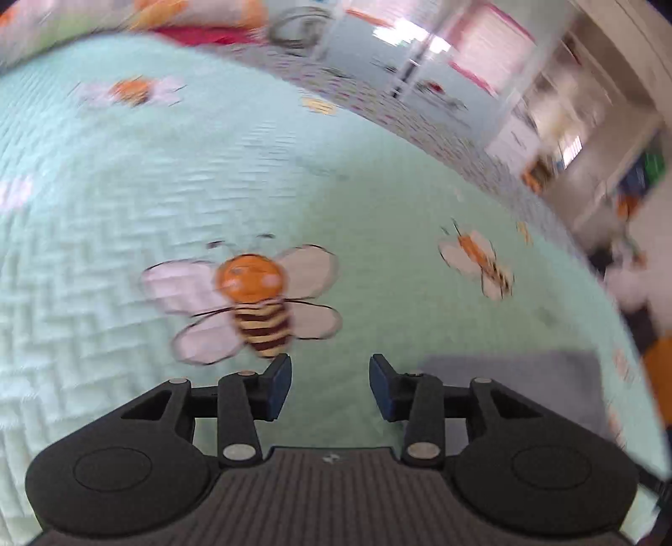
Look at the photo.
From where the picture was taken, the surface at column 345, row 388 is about 19 cm away.
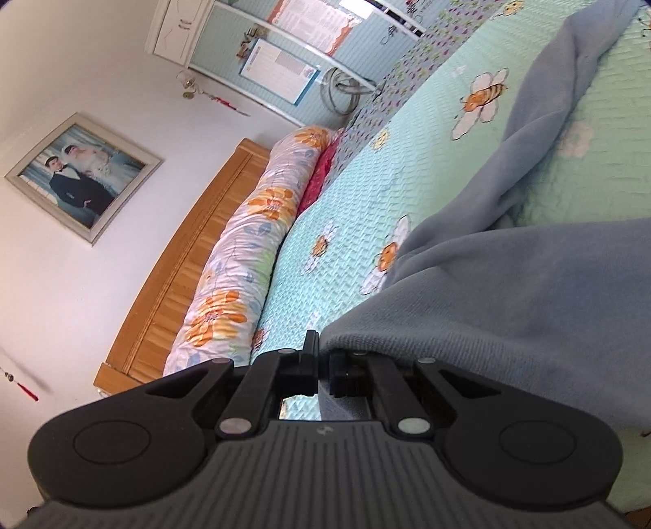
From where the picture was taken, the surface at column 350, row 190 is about 87 cm away.
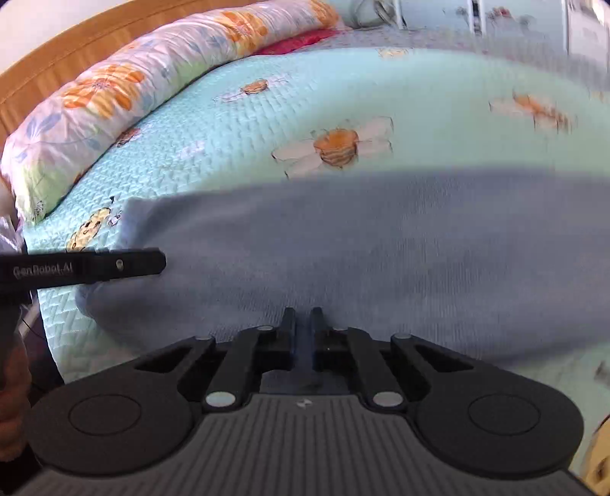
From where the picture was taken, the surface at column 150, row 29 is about 81 cm away.
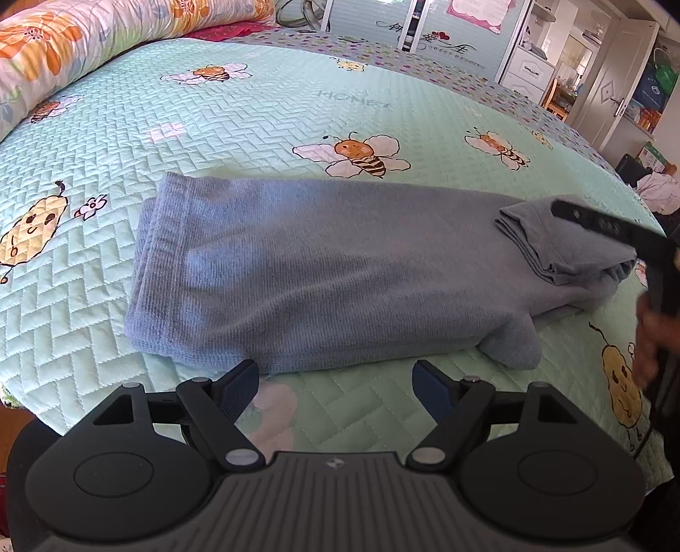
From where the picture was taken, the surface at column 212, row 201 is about 20 cm away.
